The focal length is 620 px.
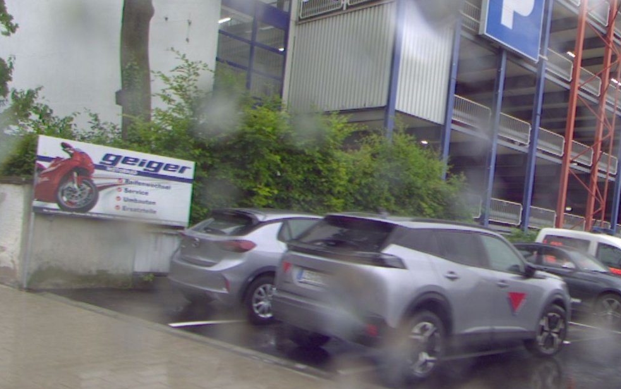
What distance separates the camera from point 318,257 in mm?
6026

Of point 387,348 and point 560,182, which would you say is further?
point 560,182

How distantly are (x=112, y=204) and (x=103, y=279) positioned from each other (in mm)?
1085

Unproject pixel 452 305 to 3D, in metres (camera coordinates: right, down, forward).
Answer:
(1.41, 1.06, 6.04)

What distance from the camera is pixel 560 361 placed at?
727cm

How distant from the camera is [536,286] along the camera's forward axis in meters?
7.31

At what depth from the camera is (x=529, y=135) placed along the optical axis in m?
23.2

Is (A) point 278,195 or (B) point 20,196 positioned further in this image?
(A) point 278,195

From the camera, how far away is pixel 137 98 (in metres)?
12.7

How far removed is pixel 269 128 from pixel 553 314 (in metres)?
6.12

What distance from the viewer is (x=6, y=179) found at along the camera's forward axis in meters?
9.43

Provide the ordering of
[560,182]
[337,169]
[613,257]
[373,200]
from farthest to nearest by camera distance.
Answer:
[560,182]
[613,257]
[373,200]
[337,169]

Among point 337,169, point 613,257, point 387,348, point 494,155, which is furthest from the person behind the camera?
point 494,155

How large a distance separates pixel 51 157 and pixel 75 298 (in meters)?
1.87

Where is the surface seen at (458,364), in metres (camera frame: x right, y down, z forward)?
(1.67, 1.85, 6.78)

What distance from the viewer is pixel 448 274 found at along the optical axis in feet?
19.6

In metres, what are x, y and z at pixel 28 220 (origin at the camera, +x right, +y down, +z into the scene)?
(-3.74, 0.38, 9.28)

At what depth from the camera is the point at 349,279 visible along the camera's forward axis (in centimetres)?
572

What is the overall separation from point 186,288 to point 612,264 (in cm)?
1073

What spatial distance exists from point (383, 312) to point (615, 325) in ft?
24.7

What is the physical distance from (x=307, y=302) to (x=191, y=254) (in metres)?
2.94

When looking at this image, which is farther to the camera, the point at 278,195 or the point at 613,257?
the point at 613,257

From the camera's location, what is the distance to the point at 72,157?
371 inches
